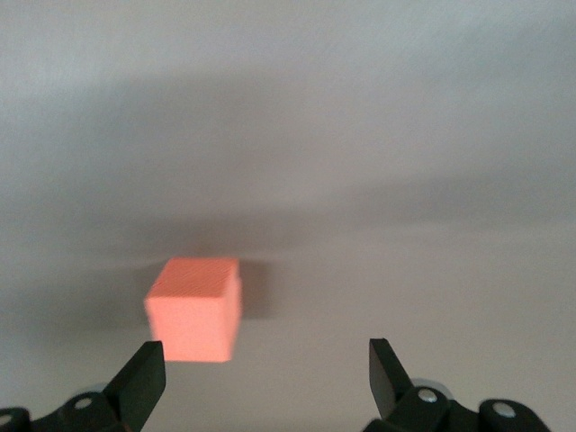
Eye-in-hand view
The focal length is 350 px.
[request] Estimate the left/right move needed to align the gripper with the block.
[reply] left by 61mm
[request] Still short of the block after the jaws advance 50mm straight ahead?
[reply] yes
